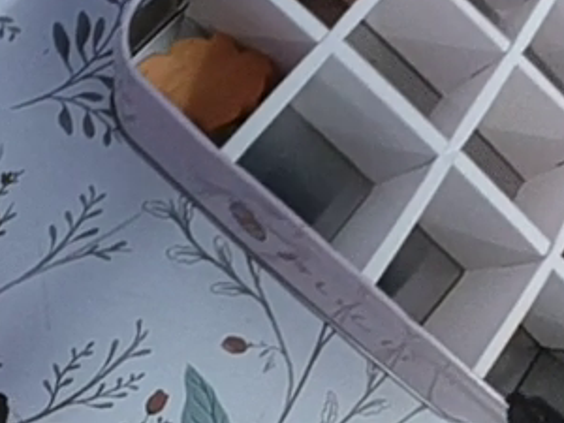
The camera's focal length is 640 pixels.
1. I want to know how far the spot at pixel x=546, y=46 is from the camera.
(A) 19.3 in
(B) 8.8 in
(B) 8.8 in
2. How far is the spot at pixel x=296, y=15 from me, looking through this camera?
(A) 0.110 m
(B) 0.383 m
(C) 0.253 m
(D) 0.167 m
(D) 0.167 m
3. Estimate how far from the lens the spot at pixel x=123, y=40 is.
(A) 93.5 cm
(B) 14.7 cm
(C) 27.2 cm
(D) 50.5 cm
(B) 14.7 cm
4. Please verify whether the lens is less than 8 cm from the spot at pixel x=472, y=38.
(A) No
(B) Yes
(A) No
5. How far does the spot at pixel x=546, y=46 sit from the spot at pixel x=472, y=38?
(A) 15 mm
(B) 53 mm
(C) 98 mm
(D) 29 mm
(B) 53 mm
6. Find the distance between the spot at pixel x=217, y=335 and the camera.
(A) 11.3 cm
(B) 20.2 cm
(B) 20.2 cm
